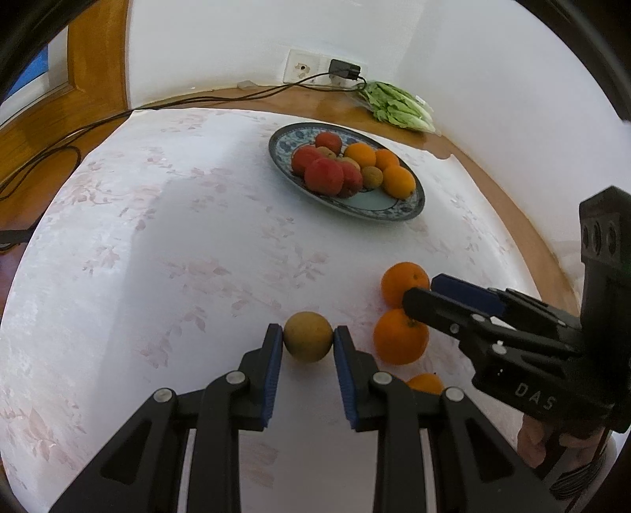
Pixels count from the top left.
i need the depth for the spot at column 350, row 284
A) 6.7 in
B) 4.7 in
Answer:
A) 6.7 in
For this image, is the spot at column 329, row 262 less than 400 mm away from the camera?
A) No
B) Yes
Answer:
B) Yes
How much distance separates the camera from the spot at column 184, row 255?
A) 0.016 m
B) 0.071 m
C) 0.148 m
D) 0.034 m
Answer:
C) 0.148 m
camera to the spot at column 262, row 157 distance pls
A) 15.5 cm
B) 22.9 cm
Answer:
B) 22.9 cm
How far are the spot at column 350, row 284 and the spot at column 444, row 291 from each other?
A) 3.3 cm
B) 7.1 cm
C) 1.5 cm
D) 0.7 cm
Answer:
B) 7.1 cm
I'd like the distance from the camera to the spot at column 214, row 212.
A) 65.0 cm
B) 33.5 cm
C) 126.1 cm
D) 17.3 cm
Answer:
D) 17.3 cm
